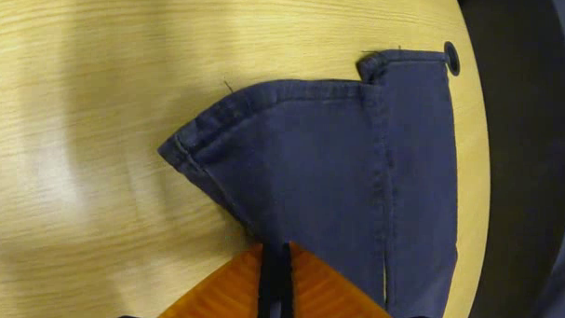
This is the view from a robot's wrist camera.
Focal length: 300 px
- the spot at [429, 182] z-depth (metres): 0.304
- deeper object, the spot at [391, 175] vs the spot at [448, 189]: spot at [448, 189]
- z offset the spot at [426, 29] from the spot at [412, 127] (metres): 0.046
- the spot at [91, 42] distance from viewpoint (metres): 0.121
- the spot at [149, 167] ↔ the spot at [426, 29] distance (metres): 0.365
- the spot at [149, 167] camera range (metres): 0.147
